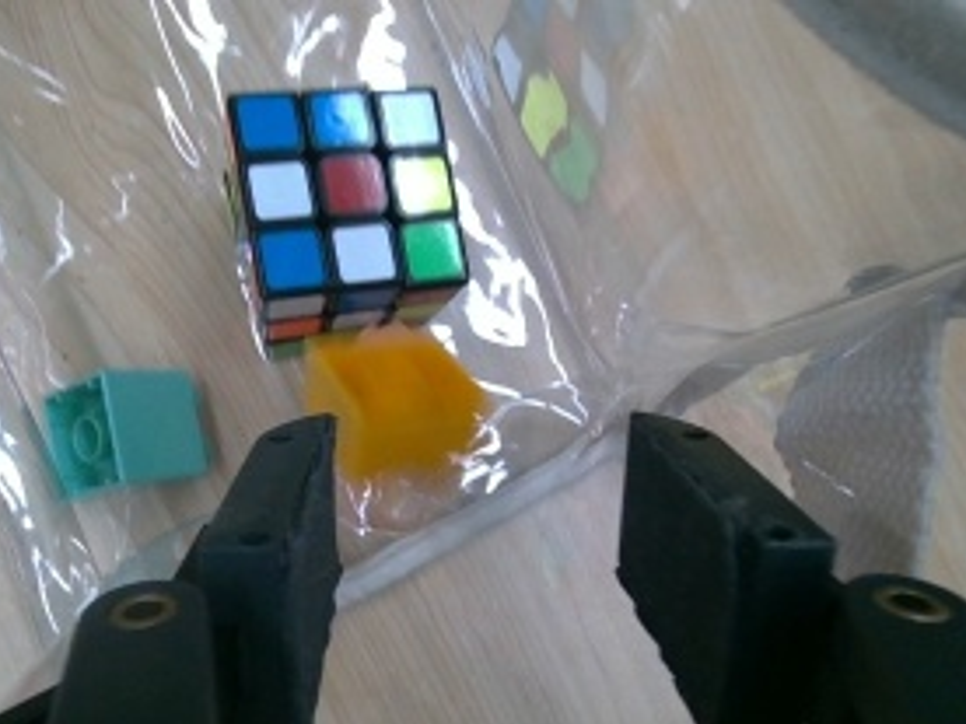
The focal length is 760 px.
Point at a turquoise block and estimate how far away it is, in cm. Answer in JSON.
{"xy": [124, 417], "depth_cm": 21.0}
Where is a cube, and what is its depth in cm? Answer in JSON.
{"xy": [341, 183], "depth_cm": 19.6}
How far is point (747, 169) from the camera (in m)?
0.295
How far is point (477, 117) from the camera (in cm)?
27.1
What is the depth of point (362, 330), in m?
0.228
